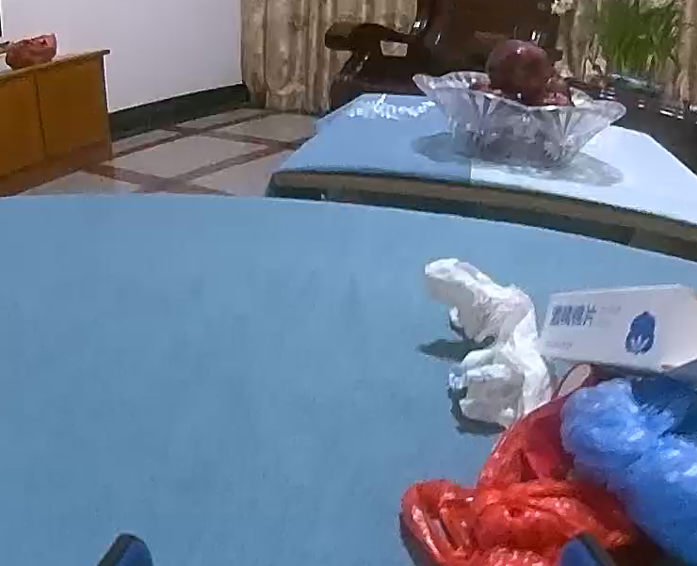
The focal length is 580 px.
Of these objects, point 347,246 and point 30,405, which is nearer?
point 30,405

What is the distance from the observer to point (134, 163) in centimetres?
266.7

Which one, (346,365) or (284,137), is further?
(284,137)

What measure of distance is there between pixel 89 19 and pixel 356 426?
3.330 m

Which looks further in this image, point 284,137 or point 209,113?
point 209,113

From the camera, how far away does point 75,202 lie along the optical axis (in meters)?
0.565

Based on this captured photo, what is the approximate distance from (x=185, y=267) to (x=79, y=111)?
2.660 meters

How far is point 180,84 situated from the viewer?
349.9cm

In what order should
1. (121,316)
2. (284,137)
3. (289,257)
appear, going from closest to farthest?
1. (121,316)
2. (289,257)
3. (284,137)

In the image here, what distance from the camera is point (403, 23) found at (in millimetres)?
3041

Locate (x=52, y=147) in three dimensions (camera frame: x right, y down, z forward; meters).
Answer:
(-1.431, -0.719, 2.530)

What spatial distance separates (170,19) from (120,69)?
475 mm

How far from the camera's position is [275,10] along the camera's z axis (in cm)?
353.7

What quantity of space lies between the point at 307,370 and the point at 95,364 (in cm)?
12.1

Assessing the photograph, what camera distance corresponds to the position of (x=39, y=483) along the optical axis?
220mm

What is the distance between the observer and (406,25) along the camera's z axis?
9.975 feet

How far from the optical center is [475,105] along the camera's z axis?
648 mm

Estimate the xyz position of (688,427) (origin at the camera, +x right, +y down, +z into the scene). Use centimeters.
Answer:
(11.0, 4.2, 15.9)

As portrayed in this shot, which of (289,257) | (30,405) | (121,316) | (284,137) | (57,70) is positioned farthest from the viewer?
(284,137)

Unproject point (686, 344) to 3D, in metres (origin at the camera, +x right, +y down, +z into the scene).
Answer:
(0.107, 0.015, 0.161)

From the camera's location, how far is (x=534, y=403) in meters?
0.242

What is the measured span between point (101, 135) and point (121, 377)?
2.841m

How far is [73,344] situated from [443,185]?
0.406 meters
